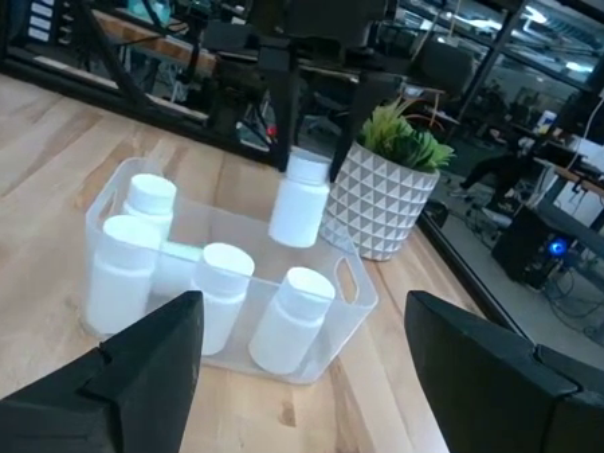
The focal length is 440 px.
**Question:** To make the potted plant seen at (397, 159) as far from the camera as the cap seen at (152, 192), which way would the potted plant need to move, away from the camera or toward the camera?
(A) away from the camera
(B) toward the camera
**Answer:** B

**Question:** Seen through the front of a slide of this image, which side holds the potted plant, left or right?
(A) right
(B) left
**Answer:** A

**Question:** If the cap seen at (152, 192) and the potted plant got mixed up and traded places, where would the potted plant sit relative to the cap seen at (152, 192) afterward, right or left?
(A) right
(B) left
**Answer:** B

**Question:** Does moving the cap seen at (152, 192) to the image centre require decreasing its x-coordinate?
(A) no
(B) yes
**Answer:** A

